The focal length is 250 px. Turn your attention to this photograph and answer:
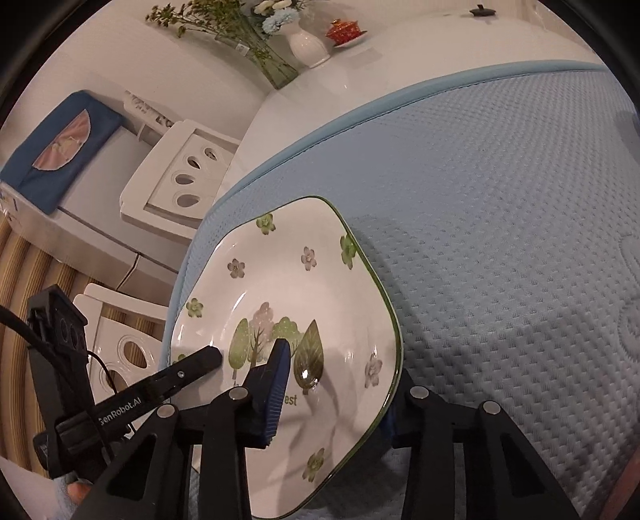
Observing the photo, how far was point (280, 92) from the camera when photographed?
0.534 m

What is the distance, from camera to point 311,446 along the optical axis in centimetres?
10.7

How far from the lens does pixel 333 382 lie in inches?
4.60

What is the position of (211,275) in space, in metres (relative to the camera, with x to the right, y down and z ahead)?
(-0.088, -0.001, 0.180)

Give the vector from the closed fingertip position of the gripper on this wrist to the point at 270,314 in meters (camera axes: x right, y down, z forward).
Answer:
(-0.036, -0.012, 0.030)

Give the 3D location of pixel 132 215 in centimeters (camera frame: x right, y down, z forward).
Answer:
(-34.5, -11.1, 33.3)

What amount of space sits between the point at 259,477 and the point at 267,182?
0.260 metres

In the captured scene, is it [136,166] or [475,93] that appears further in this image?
[136,166]

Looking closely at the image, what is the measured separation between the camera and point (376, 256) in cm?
13.1

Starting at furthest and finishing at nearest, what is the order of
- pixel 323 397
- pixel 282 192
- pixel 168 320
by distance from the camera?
pixel 168 320, pixel 282 192, pixel 323 397

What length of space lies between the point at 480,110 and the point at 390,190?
10.3 centimetres

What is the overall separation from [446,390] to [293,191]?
18.5cm

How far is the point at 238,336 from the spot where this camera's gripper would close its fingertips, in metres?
0.079

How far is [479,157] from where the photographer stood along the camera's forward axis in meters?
0.113

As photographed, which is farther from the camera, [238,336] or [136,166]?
[136,166]

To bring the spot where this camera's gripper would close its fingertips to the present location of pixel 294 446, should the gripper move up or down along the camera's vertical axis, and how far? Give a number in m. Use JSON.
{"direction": "down", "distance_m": 0.058}

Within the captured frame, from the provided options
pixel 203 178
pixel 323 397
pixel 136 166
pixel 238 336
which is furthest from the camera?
pixel 136 166

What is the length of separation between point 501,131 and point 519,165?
3.4 centimetres

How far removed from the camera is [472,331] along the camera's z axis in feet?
0.290

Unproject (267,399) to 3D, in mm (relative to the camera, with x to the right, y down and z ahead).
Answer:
(-20, 43, 77)

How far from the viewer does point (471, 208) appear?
0.353 ft

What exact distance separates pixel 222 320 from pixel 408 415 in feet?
0.529

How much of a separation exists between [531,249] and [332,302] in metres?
0.107

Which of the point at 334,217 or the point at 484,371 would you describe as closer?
the point at 484,371

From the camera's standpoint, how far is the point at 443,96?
14.6 centimetres

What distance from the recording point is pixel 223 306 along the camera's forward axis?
185mm

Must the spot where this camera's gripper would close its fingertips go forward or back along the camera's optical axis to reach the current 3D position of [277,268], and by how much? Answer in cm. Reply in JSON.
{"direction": "forward", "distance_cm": 3.3}
